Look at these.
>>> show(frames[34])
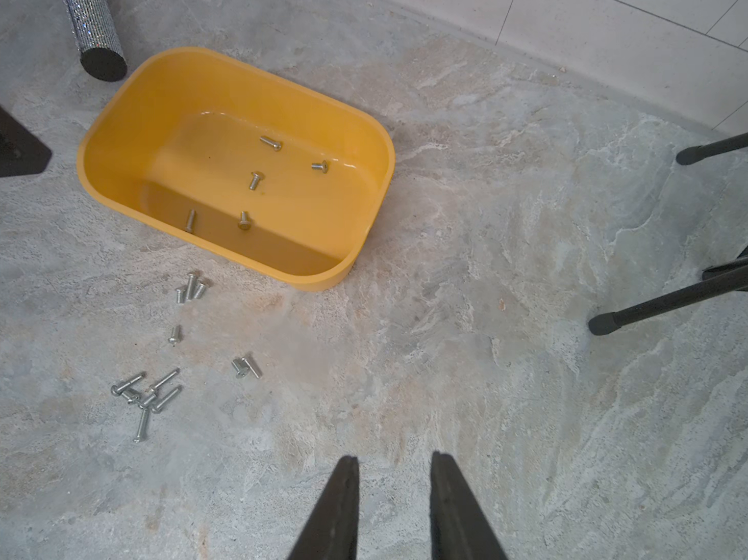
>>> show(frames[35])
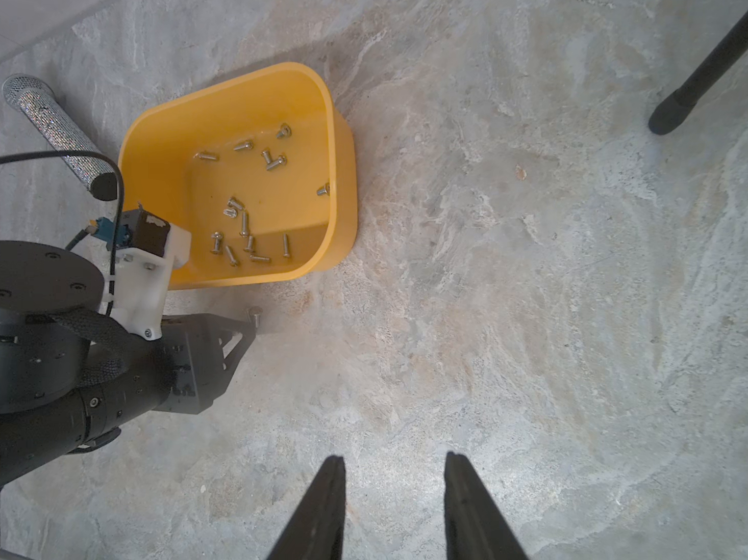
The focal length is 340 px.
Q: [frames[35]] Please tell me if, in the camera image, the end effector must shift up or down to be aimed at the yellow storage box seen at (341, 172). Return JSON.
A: {"answer": "up"}
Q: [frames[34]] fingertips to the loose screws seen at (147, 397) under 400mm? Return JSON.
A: {"answer": true}
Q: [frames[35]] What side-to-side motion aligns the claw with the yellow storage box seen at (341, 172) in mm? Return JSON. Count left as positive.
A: {"left_mm": 46}
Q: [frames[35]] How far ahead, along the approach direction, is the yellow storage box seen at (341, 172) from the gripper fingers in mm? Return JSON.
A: {"answer_mm": 221}
